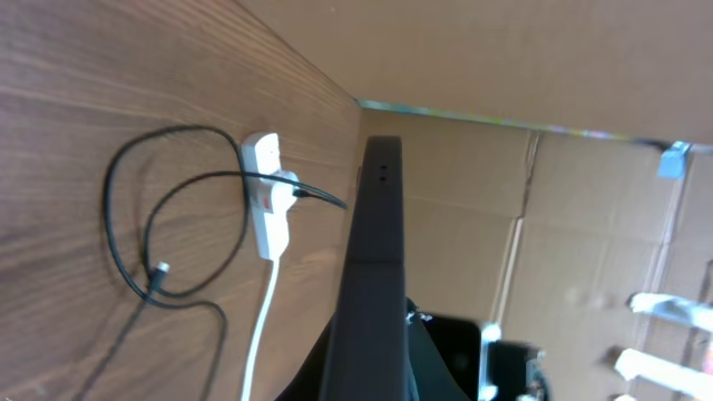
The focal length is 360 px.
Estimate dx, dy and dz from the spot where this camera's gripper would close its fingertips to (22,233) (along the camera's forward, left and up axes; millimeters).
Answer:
(163, 240, 11)

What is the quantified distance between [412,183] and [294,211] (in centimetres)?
36.6

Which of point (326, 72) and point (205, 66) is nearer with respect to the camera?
point (205, 66)

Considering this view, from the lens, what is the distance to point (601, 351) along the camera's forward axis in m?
0.83

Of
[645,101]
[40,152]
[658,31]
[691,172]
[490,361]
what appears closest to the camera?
[490,361]

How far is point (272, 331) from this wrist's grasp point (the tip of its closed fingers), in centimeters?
64.7

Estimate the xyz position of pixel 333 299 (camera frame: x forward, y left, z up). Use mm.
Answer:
(1024, 66, -276)

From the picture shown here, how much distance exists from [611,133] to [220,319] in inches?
32.63

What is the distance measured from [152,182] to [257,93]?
0.681ft

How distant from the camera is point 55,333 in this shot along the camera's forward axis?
293mm

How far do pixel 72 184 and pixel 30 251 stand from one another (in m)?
0.06

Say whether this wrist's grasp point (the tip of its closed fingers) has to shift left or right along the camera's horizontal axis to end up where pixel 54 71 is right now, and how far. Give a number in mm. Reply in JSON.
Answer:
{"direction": "left", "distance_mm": 218}

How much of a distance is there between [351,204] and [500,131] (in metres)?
0.42

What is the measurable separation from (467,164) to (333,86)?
379 mm

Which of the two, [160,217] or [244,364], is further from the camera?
[244,364]

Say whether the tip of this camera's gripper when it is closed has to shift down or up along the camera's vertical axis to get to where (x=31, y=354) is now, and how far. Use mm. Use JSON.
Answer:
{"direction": "down", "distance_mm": 86}

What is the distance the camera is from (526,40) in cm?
41.8

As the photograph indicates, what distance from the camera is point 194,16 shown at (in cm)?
37.3

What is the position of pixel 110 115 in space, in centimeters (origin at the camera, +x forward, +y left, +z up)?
(30.5, 21.0, 7.3)

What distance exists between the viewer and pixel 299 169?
67.2cm

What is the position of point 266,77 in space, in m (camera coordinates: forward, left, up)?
(0.516, 0.129, 0.177)

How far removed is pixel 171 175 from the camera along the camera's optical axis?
1.249 ft

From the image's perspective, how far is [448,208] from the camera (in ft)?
2.97

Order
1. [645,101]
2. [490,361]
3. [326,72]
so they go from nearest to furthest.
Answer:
[490,361] → [645,101] → [326,72]

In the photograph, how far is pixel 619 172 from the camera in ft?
2.65

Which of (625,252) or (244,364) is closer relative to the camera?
(244,364)

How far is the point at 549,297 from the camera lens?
2.789 feet
